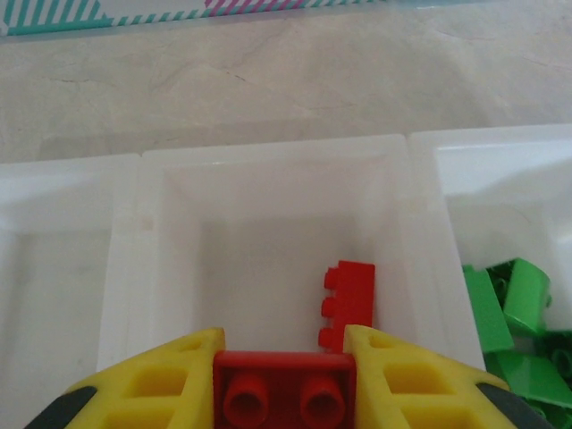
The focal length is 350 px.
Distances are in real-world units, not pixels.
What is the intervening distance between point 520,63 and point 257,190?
23.6cm

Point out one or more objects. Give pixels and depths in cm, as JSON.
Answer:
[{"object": "red lego", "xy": [284, 399], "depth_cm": 7.5}]

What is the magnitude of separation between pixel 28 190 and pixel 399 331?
0.181 meters

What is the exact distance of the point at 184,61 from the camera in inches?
10.99

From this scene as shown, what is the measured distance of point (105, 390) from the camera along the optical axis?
0.061 m

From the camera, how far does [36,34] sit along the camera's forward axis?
294mm

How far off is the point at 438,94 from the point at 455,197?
3.67 inches

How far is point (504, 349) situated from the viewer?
168mm

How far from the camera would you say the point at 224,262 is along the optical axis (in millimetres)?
218

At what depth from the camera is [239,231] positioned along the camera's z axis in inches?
8.73

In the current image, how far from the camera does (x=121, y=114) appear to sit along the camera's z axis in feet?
0.861

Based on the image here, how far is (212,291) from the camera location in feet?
0.695

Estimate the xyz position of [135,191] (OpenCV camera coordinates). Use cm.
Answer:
(-6.4, -1.1, 15.3)

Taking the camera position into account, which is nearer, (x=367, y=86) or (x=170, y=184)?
(x=170, y=184)

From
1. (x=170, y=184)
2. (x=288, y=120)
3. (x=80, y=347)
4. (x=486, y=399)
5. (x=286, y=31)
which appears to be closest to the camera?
(x=486, y=399)

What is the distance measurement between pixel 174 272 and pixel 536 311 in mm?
183

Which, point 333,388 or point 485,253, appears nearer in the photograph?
point 333,388

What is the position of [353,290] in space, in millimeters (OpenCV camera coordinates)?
(38, 39, 182)
